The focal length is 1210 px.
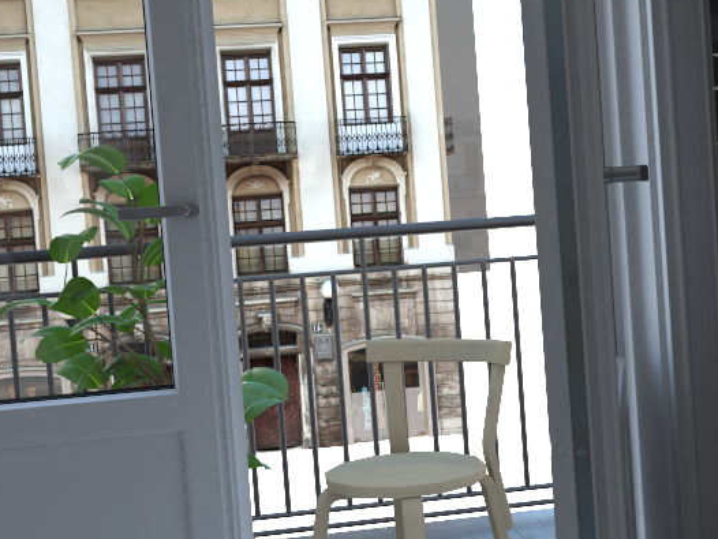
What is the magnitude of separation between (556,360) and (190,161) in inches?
27.4

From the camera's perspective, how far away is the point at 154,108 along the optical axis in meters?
1.75

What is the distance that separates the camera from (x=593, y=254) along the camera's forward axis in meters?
1.25

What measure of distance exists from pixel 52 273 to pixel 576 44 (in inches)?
34.1

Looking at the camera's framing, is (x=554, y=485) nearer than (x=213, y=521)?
Yes

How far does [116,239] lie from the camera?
1759mm

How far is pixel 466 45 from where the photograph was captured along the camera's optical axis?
44902 mm

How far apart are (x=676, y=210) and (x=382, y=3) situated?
2306cm

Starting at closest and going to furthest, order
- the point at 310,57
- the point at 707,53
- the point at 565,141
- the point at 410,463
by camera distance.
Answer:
the point at 565,141, the point at 707,53, the point at 410,463, the point at 310,57

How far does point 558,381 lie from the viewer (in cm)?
129

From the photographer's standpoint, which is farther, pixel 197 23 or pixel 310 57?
pixel 310 57

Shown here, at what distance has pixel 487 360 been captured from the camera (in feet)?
9.56

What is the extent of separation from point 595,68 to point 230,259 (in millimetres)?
749

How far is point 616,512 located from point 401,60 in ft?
76.6

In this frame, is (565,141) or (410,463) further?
(410,463)

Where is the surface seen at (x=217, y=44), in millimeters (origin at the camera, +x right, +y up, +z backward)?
(-2746, 4393, -23754)

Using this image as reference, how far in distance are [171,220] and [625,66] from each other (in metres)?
0.70

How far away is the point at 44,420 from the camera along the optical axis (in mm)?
1742

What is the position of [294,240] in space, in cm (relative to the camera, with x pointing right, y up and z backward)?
(-20, 9, -385)

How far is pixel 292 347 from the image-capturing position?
24041mm

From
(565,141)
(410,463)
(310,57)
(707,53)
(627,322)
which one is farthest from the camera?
(310,57)

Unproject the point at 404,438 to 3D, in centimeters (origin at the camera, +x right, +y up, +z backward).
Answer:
(12, -43, -304)

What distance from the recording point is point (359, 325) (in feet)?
79.4
